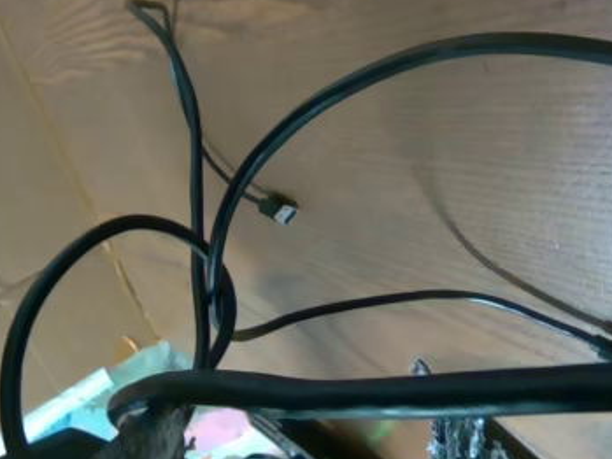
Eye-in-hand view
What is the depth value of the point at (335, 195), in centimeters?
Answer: approx. 34.5 cm
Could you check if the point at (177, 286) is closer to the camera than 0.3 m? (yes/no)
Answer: no
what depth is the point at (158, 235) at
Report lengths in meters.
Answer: approx. 0.684 m
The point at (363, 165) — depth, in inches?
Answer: approx. 12.2 in
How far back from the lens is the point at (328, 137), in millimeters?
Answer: approx. 322 mm
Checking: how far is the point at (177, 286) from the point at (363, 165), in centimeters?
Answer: approx. 47.4 cm
